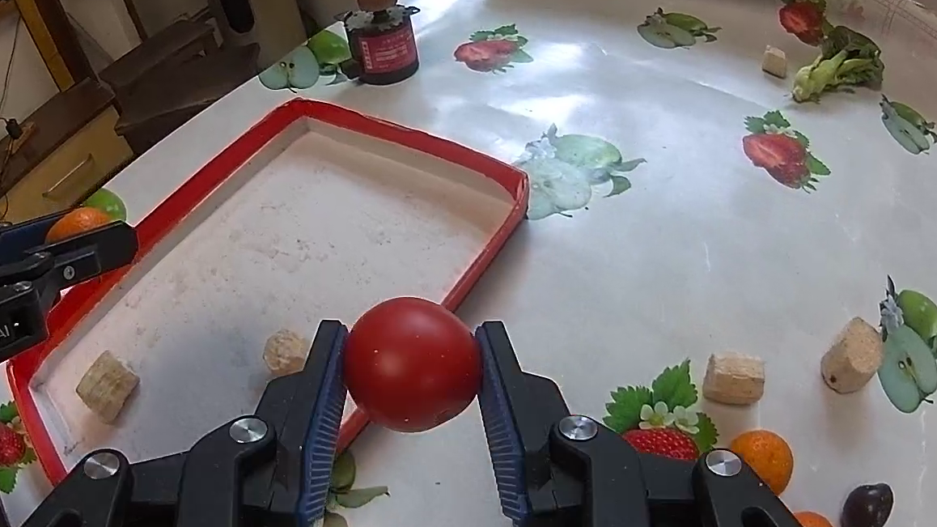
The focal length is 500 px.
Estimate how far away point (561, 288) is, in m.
0.254
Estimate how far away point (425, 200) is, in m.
0.314
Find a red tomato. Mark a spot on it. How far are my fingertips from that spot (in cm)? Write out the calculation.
Where the fingertips would meet: at (412, 344), depth ≈ 12.9 cm
Red tomato: at (410, 356), depth ≈ 10.4 cm
Forward = object depth - fingertip depth = 10.4 - 12.9 = -2.5 cm
Right of the fingertips ≈ -0.1 cm
Down from the fingertips ≈ -0.4 cm
Total distance = √(forward² + right² + down²) = √((-2.5)² + (-0.1)² + (-0.4)²) = 2.5 cm
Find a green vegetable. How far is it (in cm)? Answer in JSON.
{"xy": [820, 78], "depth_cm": 31.2}
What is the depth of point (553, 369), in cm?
22.3
